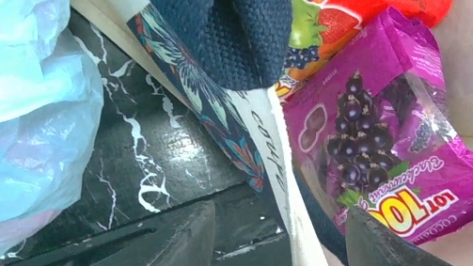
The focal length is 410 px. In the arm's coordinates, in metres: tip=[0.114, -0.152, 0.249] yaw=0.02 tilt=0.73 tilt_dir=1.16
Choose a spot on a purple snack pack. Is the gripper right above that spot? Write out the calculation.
Purple snack pack: at (384, 159)
Where the gripper would land: (190, 127)
Error right in the image ~ 0.103 m
Error up in the image ~ -0.005 m
Image right, in the arm's axes = (cos(yaw), sin(yaw)) = (cos(0.02), sin(0.02)) = (1.000, 0.020)
Image up, in the arm's axes = (-sin(yaw), cos(yaw)) = (-0.020, 1.000)
Move = error right * image right + error up * image up = 0.103 * (1.000, 0.020) + (-0.005) * (-0.020, 1.000) = (0.103, -0.003) m
Target = tip + move = (0.114, -0.152) + (0.103, -0.003) = (0.217, -0.155) m
Length of the move = sqrt(0.103**2 + (-0.003)**2) = 0.103 m
Lined up (within 0.02 m)? 0.103 >= 0.02, so no
